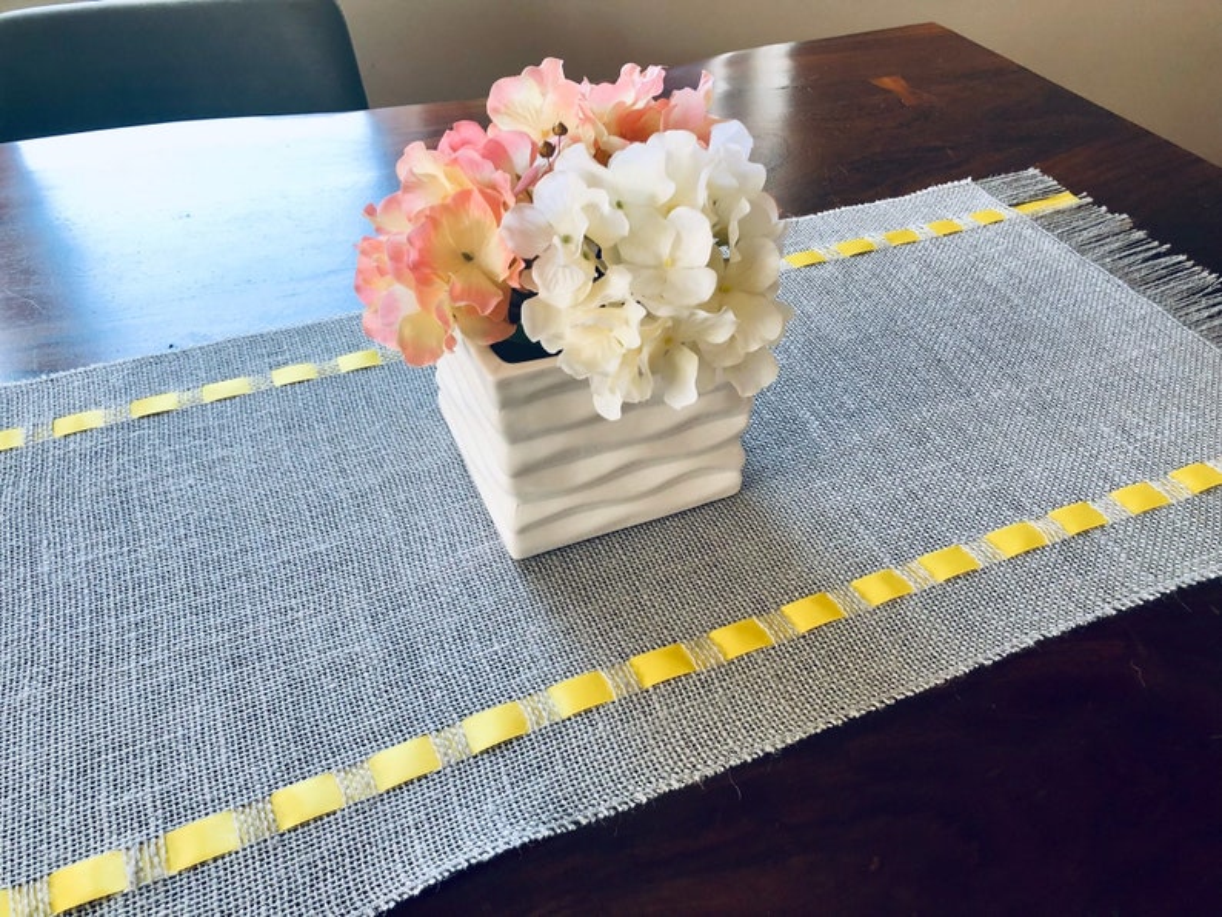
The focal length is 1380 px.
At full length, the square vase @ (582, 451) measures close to 14.1 cm.
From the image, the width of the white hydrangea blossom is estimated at 11.6 cm.
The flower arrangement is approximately 17.7 cm in width.
